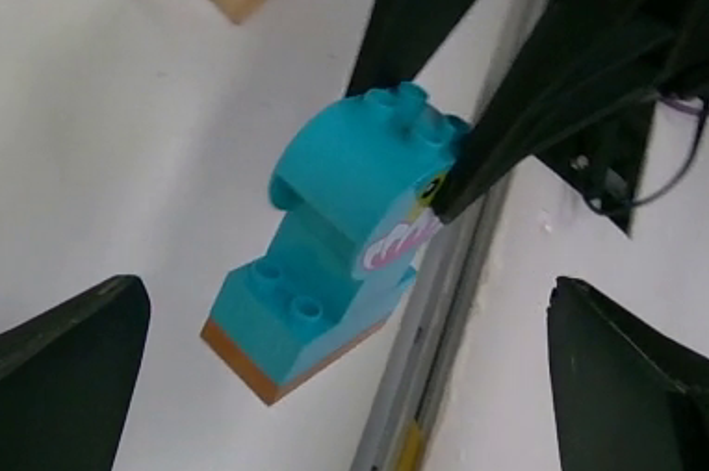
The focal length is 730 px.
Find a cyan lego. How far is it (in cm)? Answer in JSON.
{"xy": [359, 175], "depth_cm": 18.2}
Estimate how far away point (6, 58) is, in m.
0.35
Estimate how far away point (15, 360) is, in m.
0.10
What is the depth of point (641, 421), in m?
0.10
